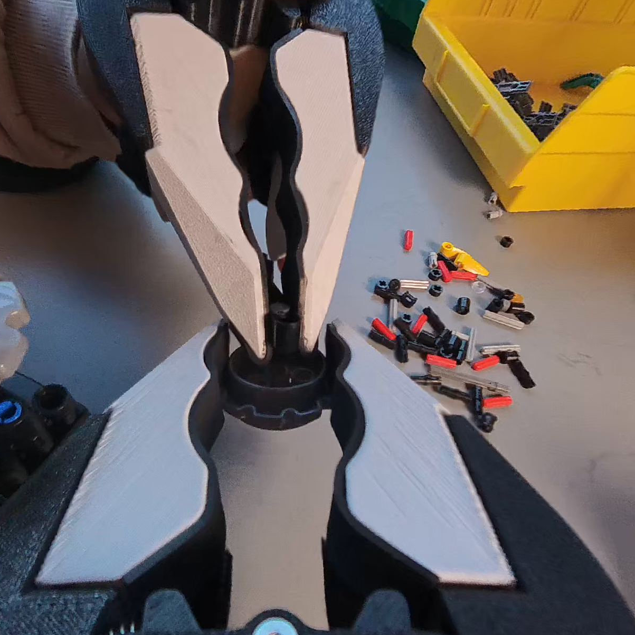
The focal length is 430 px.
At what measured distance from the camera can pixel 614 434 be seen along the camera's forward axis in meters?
0.234

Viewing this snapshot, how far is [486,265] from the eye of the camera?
0.302m

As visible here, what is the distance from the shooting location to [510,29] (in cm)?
43.4

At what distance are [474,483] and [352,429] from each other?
1.24 inches

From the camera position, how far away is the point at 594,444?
0.227 metres

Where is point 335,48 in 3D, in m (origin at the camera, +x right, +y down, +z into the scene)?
(0.004, -0.082, 0.145)

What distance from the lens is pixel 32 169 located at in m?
0.255

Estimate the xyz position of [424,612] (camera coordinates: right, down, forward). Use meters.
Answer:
(0.016, 0.046, 0.062)

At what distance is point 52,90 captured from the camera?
0.679 ft

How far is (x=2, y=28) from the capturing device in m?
0.202

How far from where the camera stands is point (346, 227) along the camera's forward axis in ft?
0.440

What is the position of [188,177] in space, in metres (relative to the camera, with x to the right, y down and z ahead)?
(-0.035, -0.036, 0.116)

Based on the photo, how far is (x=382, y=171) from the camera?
0.348 metres
